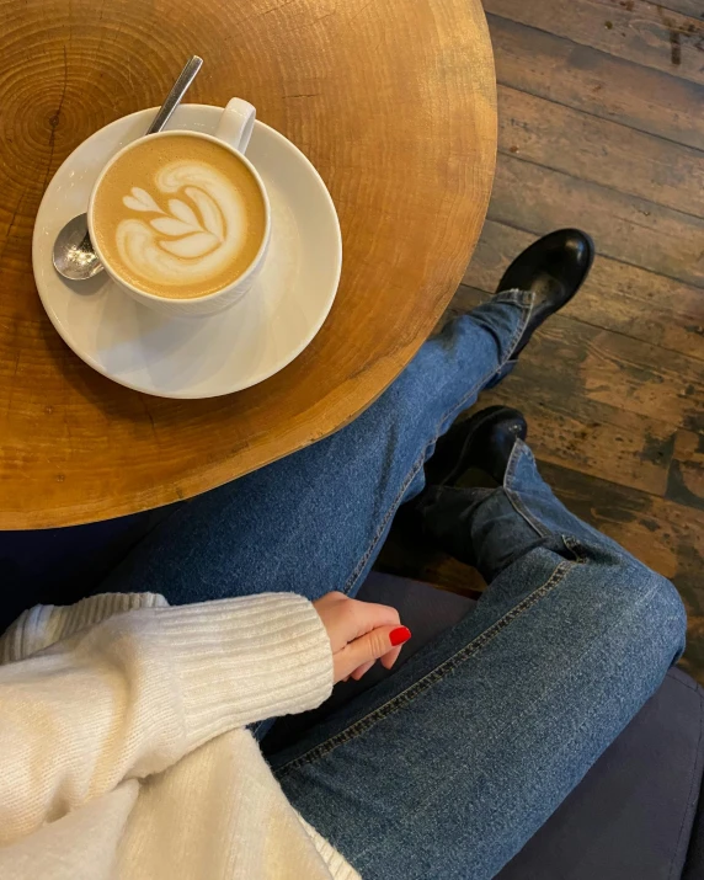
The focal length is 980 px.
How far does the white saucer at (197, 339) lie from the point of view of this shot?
It's about 539 mm away.

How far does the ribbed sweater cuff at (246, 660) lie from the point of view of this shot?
It's about 581 mm away.

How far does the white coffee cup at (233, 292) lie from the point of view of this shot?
It's about 504 mm away.

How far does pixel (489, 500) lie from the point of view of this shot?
It's about 844 mm away.

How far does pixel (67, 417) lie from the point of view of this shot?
It's about 538 mm away.

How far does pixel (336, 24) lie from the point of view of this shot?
It's about 574 mm away.

